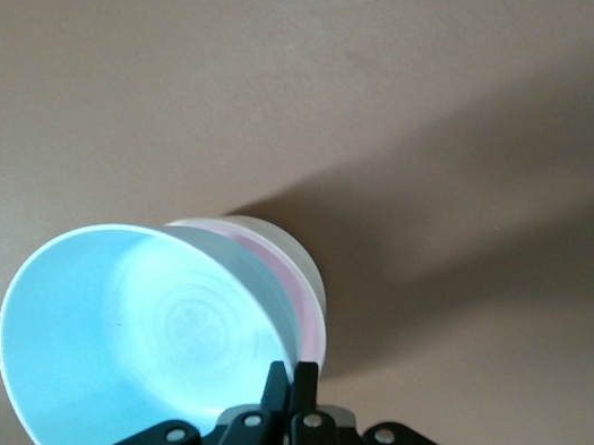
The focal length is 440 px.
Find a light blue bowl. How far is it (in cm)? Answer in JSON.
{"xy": [135, 326], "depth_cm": 20.0}
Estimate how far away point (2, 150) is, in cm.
28.7
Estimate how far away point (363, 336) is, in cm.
25.9
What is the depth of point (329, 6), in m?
0.212
